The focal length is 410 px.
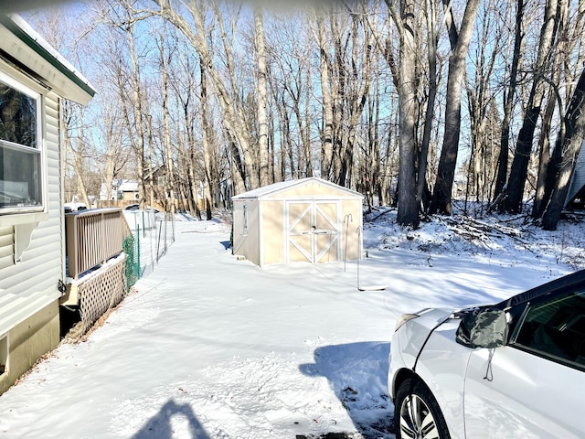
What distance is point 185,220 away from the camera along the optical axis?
3269cm

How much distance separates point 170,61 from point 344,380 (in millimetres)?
31839

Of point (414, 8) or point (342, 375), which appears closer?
point (342, 375)

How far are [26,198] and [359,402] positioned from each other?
387cm

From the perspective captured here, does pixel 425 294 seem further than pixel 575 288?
Yes

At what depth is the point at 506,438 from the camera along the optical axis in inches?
70.9

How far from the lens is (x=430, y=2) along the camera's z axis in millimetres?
16141

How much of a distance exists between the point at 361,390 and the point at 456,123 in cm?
1634

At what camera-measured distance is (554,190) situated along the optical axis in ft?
49.2

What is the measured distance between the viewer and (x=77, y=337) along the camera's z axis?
5.54 metres

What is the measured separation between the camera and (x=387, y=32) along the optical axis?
21844 millimetres

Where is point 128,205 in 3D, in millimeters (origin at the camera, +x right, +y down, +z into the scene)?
(-20614, -1780, 51031)

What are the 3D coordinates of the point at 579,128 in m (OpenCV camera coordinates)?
(9.99, -3.16, 14.12)

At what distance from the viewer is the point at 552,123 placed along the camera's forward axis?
67.5ft

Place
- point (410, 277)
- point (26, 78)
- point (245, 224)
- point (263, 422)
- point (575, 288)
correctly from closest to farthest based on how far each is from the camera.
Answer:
point (575, 288)
point (263, 422)
point (26, 78)
point (410, 277)
point (245, 224)

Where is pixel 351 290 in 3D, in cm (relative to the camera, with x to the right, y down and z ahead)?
(126, 151, 865)

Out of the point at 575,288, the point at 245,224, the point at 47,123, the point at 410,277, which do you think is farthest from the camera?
the point at 245,224

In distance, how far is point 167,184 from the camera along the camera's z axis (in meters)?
35.6

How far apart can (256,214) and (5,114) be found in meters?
8.44

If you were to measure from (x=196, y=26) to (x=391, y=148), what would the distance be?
22557mm

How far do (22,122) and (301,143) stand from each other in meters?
29.4

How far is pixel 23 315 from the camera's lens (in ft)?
14.4
